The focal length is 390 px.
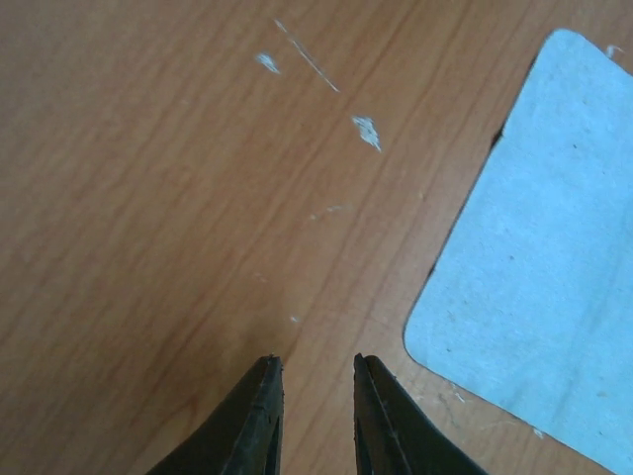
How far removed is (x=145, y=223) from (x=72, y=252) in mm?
21

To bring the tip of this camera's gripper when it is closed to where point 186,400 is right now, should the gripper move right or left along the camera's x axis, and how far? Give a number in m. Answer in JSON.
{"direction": "left", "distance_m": 0.038}

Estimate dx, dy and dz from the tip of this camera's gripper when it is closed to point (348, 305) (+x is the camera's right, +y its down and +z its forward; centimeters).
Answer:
(1.0, -1.4, 2.8)

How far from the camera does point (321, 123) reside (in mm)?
124

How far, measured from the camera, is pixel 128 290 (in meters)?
0.109

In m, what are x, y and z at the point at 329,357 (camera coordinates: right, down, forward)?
(0.005, 0.037, 0.121)

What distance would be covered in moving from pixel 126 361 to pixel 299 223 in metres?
0.063

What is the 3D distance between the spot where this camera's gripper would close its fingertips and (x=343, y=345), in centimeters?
2.8

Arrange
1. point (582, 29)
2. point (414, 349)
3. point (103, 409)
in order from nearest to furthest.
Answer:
point (103, 409) → point (414, 349) → point (582, 29)

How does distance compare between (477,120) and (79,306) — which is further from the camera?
(477,120)

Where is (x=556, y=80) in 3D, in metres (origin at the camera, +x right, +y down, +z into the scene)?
(0.092, -0.060, 0.145)

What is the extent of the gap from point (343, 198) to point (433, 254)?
3.6 centimetres

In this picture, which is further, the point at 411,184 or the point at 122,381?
the point at 411,184

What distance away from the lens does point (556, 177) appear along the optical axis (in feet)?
0.467

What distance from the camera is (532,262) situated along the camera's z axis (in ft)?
0.453

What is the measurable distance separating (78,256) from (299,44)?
9.2 centimetres

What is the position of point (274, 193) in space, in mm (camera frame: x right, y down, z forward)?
(-12, -14, 119)

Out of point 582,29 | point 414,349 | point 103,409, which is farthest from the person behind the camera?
point 582,29

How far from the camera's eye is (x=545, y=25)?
145 mm

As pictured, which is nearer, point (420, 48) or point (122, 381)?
point (122, 381)

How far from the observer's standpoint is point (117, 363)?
4.22 inches

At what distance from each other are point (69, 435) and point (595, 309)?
0.584ft

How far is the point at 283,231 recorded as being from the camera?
120 mm

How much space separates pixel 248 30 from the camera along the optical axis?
0.395 ft

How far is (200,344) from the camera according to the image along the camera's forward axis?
112 millimetres

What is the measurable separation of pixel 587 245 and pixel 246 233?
0.126 meters

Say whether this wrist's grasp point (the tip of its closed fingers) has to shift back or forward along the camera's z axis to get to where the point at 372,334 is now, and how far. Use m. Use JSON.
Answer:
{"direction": "forward", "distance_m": 0.029}
